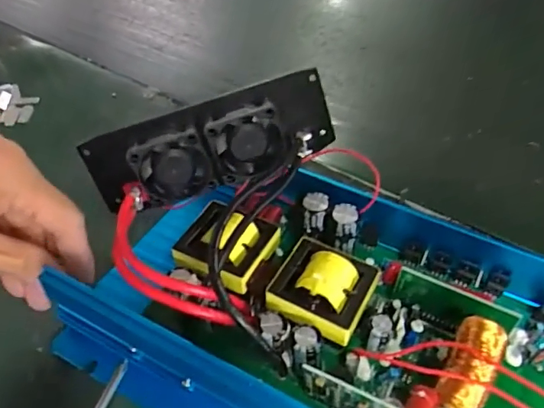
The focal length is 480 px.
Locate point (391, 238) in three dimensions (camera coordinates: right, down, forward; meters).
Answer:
(0.073, 0.021, 0.292)

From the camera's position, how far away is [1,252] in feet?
0.784

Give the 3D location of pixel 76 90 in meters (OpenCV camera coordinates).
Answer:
(-0.191, -0.111, 0.472)

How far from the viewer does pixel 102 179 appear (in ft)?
0.918

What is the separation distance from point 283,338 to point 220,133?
0.362ft

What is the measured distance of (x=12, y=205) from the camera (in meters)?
0.232

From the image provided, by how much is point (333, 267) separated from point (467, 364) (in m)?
0.077

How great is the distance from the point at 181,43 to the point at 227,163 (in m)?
0.335

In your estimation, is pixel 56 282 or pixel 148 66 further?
pixel 148 66

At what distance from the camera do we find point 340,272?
9.78 inches

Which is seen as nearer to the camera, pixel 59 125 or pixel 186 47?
pixel 59 125

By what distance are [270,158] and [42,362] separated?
6.71 inches

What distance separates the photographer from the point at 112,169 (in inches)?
10.77

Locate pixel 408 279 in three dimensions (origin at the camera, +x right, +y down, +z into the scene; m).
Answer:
(0.073, 0.041, 0.259)

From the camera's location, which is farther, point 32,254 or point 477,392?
point 32,254

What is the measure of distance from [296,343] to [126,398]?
96 mm

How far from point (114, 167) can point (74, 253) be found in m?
0.052

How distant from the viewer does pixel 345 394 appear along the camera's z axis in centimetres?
20.9

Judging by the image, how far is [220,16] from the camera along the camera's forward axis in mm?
595

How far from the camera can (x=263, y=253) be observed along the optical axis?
26.2 cm

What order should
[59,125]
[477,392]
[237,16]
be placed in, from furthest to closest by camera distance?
[237,16] → [59,125] → [477,392]

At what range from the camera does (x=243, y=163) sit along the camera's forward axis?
270 mm

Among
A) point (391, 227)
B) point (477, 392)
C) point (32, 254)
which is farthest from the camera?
point (391, 227)
